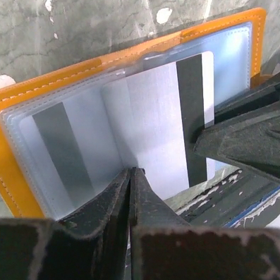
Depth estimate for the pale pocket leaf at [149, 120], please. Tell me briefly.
Around 13.5 centimetres.
